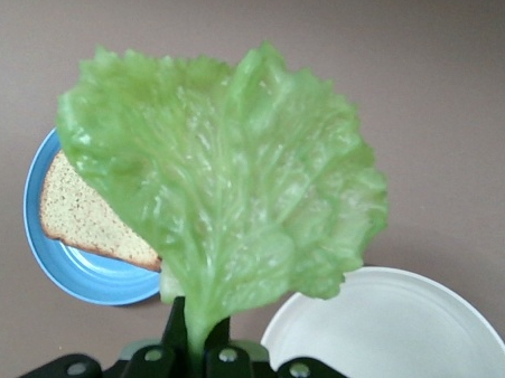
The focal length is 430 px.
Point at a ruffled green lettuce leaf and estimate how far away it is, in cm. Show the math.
Pixel: (230, 200)
Opposite edges: (163, 58), (316, 297)
Span in the image = √((316 − 163)² + (297 − 58)²) = 284 px
Physical span ≈ 9.6 cm
Depth = focal length × physical span ÷ span in the image = 430 × 9.6 ÷ 284 = 14.5 cm
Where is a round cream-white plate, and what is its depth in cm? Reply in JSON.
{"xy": [398, 368], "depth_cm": 34.4}
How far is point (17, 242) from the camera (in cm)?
46.0
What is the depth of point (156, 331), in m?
0.41
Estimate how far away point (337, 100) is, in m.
0.14
